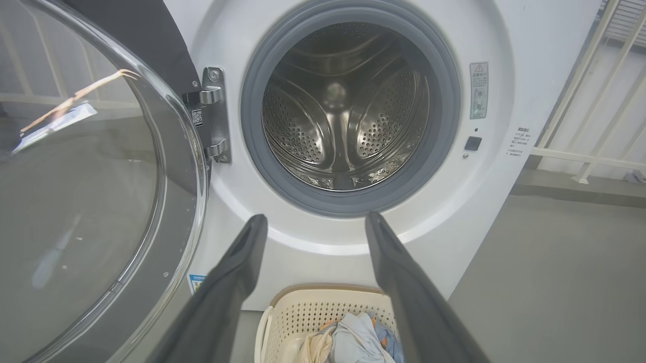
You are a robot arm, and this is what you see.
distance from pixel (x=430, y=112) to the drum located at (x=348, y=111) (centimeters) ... 31
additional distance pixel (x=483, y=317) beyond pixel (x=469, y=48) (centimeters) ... 29
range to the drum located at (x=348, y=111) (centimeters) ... 68
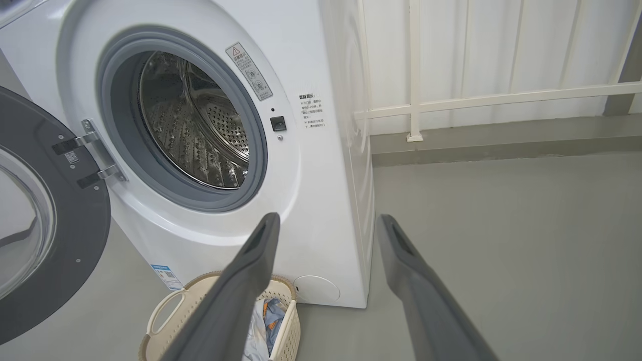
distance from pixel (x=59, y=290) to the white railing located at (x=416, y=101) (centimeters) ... 122
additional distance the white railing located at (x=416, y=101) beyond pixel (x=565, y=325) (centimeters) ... 61
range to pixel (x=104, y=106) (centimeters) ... 42
